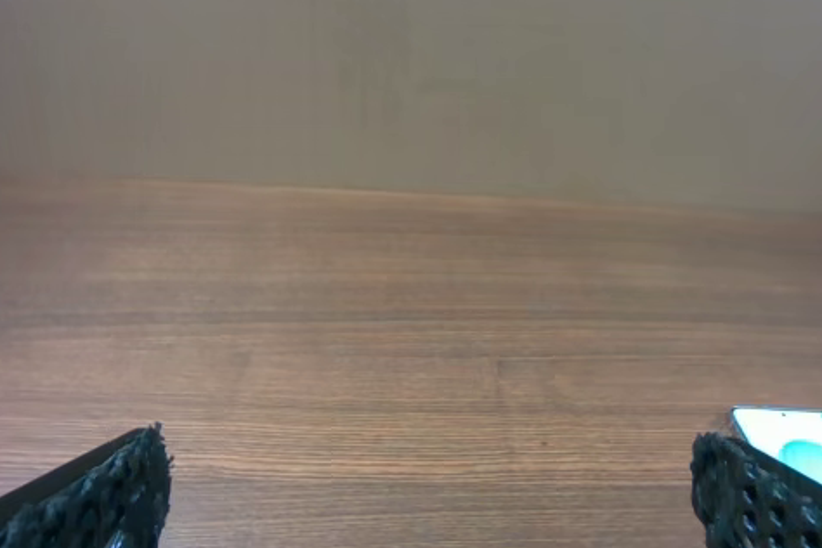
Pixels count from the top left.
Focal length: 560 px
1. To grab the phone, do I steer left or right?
Right.
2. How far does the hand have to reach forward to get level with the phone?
7.3 inches.
